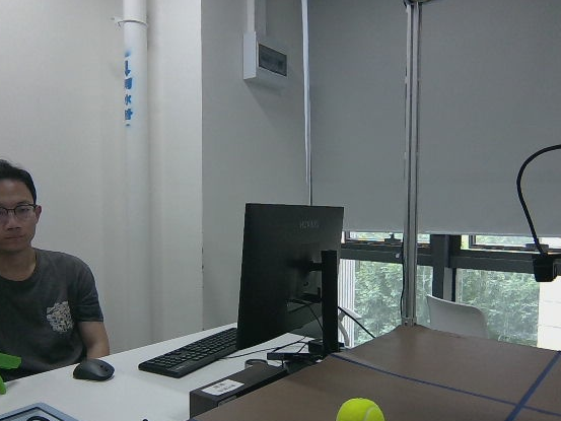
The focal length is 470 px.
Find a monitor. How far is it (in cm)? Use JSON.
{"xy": [291, 241], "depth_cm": 115.0}
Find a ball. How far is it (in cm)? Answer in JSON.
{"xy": [359, 418], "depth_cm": 64.3}
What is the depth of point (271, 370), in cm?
108.4
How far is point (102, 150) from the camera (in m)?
2.647
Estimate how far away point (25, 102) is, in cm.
230.7
